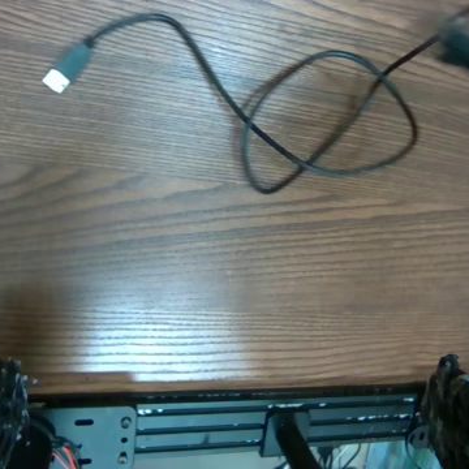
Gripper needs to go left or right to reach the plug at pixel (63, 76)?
left
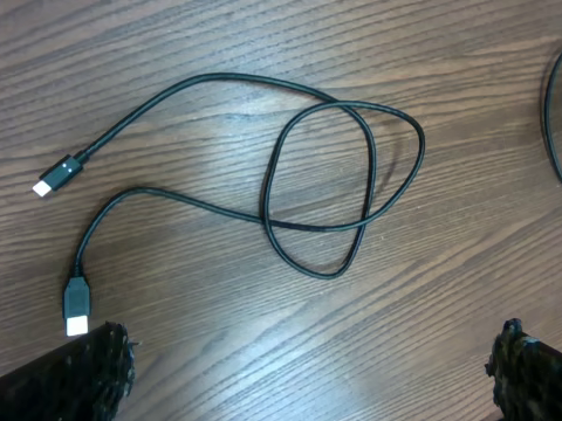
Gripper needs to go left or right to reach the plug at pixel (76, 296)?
left
